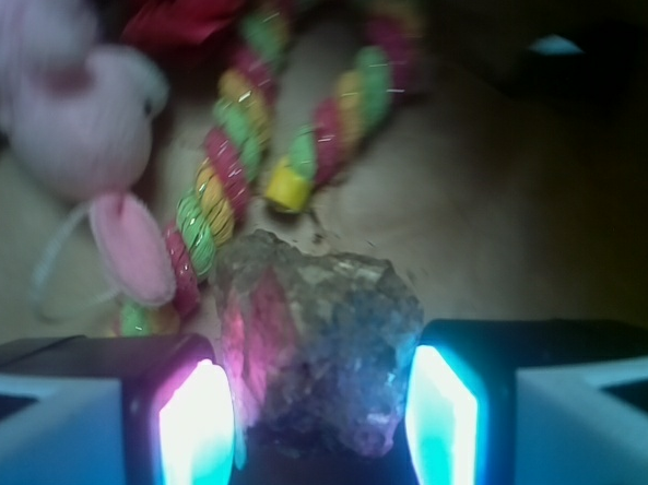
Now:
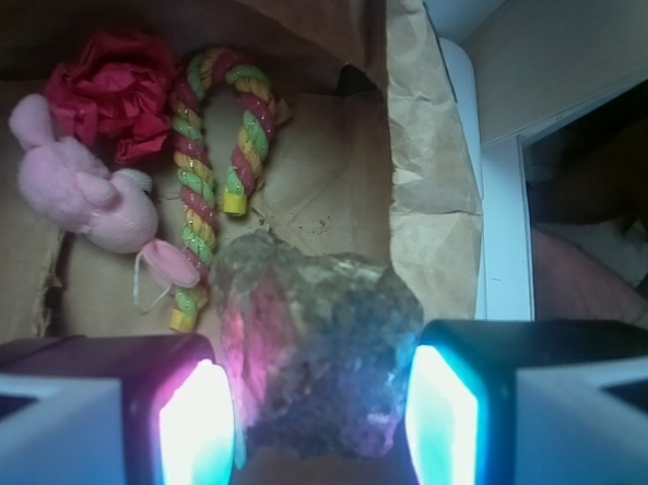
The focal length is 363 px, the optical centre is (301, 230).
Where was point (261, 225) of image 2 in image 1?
[315, 243]
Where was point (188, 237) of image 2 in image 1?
[186, 214]
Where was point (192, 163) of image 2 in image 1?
[247, 95]
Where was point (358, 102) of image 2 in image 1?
[534, 113]
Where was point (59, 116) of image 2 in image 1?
out of view
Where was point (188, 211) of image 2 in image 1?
[206, 169]
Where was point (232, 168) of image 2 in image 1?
[307, 129]
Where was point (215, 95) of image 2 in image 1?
[323, 21]
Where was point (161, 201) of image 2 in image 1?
[170, 143]
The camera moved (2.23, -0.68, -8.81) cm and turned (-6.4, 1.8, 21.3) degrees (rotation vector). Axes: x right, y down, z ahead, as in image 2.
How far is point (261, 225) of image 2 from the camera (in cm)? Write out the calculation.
Same point in image 1: (315, 243)
Lens distortion: small
Without the rotation = (315, 243) rotated by (6.4, -1.8, -21.3) degrees = (300, 199)
Disparity in x = 300 − 261 = 39 px
Pixels from centre = 300 − 301 = -1 px
Depth = (focal length × move right − pixels from centre × move ahead) ÷ disparity = (363 × 2.23 − (-1) × (-8.81)) ÷ 39 = (809.49 − 8.81) ÷ 39 = 800.68 ÷ 39 = 20.5 cm
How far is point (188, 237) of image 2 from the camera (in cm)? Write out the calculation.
Same point in image 1: (186, 214)
Lens distortion: small
Without the rotation = (186, 214) rotated by (6.4, -1.8, -21.3) degrees = (168, 219)
Disparity in x = 168 − 188 = -20 px
Pixels from centre = 168 − 301 = -133 px
Depth = (focal length × move right − pixels from centre × move ahead) ÷ disparity = (363 × 2.23 − (-133) × (-8.81)) ÷ (-20) = (809.49 − 1171.73) ÷ (-20) = -362.24 ÷ (-20) = 18.1 cm
